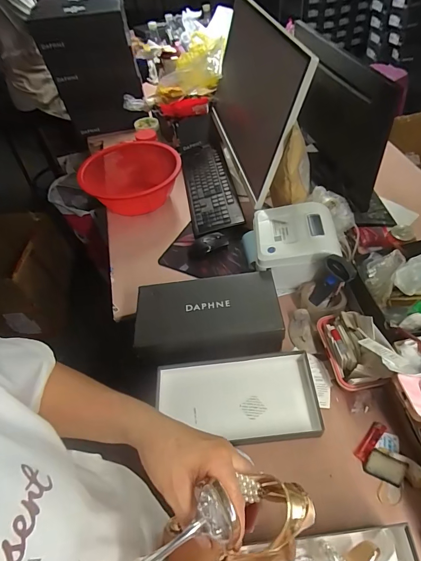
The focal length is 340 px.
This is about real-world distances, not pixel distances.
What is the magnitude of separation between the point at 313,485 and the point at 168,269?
0.597 meters

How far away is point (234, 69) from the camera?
3.865ft

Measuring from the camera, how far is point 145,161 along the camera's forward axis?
3.788 feet

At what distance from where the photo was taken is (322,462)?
1.835 feet

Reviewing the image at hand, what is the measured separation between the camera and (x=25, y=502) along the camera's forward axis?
225 millimetres

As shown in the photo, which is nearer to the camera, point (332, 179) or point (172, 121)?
point (332, 179)

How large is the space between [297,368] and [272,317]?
4.60 inches

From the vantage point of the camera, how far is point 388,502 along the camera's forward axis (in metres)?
0.505

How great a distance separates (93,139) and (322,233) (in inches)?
39.26

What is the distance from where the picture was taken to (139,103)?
1232 mm

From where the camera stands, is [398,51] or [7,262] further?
[398,51]

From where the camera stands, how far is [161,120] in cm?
119.8

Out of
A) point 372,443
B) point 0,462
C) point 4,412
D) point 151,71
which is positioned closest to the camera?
point 0,462

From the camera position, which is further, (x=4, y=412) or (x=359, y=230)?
(x=359, y=230)

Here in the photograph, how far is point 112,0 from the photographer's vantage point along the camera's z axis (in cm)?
114.9

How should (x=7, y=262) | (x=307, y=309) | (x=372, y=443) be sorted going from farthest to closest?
(x=7, y=262), (x=307, y=309), (x=372, y=443)

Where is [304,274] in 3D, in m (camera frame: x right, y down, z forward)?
(0.223, -0.011, 0.773)

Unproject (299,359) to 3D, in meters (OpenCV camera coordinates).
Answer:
(0.188, 0.163, 0.678)

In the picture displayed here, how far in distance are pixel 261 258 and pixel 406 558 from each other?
0.562 meters

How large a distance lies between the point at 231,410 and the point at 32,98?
1685 mm

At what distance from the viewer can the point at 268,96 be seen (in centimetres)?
116.7

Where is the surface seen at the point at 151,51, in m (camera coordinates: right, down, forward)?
(-0.253, -1.044, 1.654)

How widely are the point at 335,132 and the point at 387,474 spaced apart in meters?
0.760
